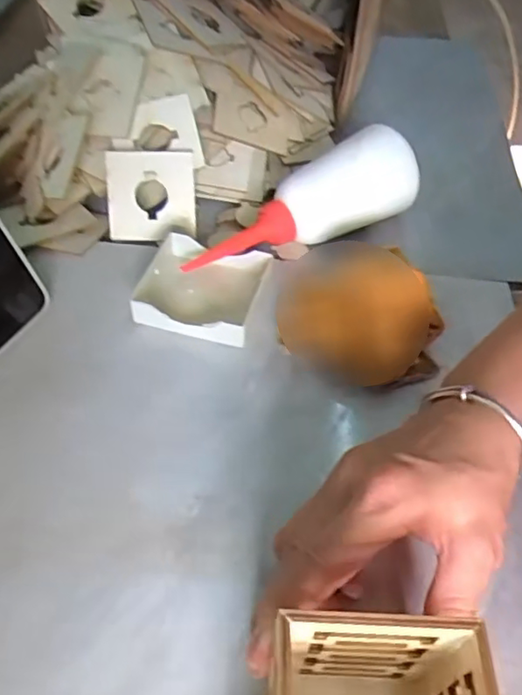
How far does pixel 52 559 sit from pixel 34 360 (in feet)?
0.41

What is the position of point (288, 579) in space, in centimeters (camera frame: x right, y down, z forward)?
(1.1, 9.0, 23.3)

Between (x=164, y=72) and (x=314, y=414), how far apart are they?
29.2 cm

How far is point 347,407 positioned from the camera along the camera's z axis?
1.140ft

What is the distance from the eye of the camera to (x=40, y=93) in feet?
1.52

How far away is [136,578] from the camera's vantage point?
0.919 ft

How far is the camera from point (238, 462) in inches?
12.68

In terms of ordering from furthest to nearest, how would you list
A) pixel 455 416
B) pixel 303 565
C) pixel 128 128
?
pixel 128 128 → pixel 455 416 → pixel 303 565

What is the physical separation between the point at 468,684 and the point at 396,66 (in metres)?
0.60

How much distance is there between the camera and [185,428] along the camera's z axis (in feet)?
1.10

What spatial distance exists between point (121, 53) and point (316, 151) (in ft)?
0.57

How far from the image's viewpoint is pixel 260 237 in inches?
16.51

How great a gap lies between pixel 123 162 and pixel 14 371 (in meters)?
0.18

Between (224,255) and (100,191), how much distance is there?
4.54 inches

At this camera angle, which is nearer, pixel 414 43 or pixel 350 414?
pixel 350 414

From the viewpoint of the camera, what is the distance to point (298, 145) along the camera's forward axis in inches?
19.83

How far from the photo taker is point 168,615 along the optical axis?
272 mm

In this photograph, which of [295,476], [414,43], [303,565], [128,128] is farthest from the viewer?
[414,43]

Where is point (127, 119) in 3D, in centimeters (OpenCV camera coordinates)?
(-9.9, -16.9, 44.9)

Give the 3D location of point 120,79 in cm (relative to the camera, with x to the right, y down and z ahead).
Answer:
(-10.6, -20.1, 45.5)

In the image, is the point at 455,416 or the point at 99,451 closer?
the point at 455,416

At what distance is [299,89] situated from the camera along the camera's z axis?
0.50 meters
